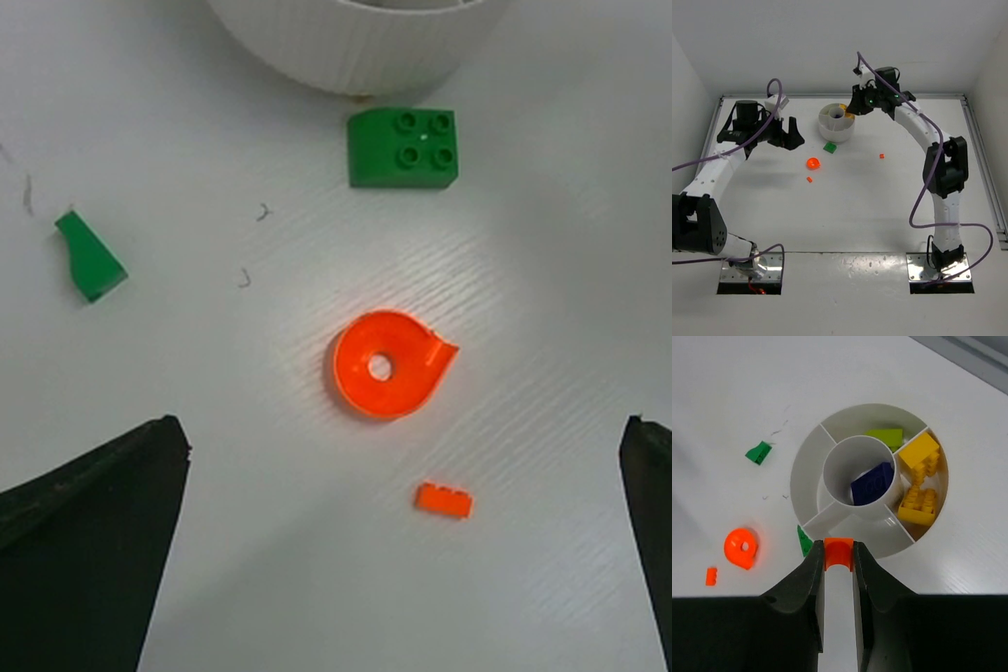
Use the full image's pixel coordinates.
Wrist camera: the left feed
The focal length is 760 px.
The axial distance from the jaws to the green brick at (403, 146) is 0.205 m.
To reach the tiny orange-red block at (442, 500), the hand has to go right.
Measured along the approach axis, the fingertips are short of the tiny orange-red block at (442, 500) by 0.085 m.
